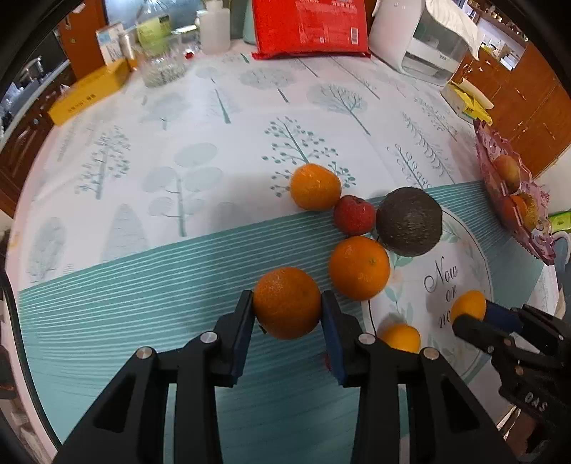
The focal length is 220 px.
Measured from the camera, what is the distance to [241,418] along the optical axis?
12.0cm

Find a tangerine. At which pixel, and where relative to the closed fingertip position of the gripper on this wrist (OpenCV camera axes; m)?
[287, 302], offset (0.002, -0.005, -0.024)

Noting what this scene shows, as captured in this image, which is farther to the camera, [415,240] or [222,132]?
[222,132]

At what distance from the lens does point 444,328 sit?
0.521 feet

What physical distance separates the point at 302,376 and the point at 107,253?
0.194 m

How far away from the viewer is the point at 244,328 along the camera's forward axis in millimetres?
92

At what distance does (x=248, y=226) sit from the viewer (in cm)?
17.6

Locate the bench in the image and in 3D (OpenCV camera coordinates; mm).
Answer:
(143, 293), at (-112, 41, 145)

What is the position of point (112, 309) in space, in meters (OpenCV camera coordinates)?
(-0.143, 0.057, 0.135)

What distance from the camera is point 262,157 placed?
204 millimetres

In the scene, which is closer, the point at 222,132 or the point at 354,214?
the point at 354,214

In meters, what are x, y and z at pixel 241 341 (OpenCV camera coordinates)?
(-0.018, 0.041, 0.084)

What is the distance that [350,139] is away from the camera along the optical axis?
9.05 inches

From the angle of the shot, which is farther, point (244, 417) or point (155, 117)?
point (155, 117)

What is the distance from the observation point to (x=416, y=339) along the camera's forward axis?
0.419 ft

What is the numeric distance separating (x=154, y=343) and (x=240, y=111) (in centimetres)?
25.8

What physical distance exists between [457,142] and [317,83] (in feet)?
0.918

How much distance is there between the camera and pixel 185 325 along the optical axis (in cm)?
14.1

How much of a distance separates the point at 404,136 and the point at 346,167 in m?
0.135
